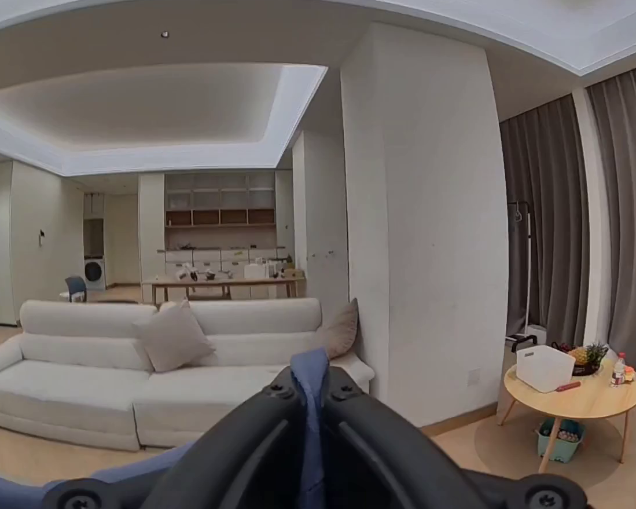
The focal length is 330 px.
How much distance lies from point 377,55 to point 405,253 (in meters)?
1.044

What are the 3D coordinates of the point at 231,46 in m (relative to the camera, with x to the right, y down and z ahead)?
(-0.523, -1.259, 1.694)

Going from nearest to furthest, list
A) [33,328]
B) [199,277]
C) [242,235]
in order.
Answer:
1. [33,328]
2. [199,277]
3. [242,235]

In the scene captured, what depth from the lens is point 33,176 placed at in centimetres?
375.0

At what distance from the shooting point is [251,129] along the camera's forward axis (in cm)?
417.5

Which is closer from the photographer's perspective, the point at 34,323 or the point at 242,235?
the point at 34,323

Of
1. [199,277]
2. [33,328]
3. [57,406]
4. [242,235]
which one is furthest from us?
[242,235]

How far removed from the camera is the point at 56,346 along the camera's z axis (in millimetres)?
1830

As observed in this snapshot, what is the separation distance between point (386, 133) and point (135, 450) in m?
2.205

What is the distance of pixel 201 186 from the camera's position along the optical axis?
5.071 m

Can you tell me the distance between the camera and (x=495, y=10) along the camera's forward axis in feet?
5.253

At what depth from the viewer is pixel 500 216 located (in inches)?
67.65

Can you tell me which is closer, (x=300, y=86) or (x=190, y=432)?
(x=190, y=432)

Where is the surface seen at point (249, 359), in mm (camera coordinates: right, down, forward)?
(-452, 703, 2092)

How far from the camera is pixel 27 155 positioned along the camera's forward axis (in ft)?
11.046

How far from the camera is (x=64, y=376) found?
1.644m

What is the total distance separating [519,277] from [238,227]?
13.443 ft

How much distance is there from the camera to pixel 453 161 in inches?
64.12

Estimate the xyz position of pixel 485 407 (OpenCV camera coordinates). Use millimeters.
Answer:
(1066, 989, 1793)

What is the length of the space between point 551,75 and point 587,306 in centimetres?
193.3

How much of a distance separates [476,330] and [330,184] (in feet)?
7.766

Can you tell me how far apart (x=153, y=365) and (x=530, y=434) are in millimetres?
2418
